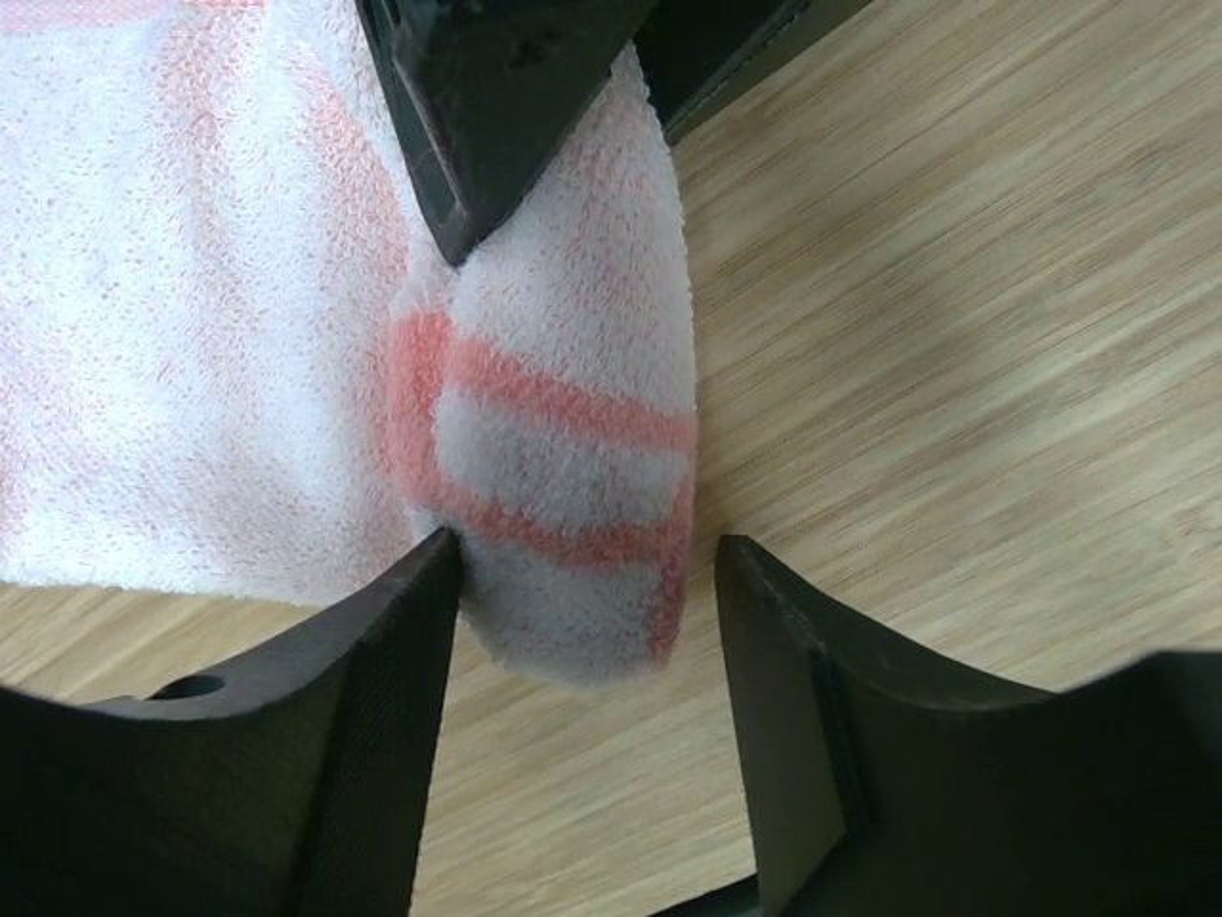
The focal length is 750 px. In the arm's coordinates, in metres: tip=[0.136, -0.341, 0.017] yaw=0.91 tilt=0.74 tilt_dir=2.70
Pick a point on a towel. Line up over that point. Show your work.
Towel: pixel (256, 386)
Spot straight below the gripper: (596, 554)
Error right in the picture ≈ -0.071 m
Error up in the picture ≈ 0.033 m
Picture right, in the arm's axes = (cos(yaw), sin(yaw)) = (cos(0.91), sin(0.91)) = (0.614, 0.790)
Picture up, in the arm's axes = (-sin(yaw), cos(yaw)) = (-0.790, 0.614)
Move = error right × picture right + error up × picture up = -0.071 × (0.614, 0.790) + 0.033 × (-0.790, 0.614) = (-0.070, -0.036) m
Target = tip + move = (0.136, -0.341) + (-0.070, -0.036) = (0.066, -0.377) m
Length of the move = √((-0.070)² + (-0.036)²) = 0.079 m
Already lined up (within 0.02 m)? 0.079 ≥ 0.02, so no
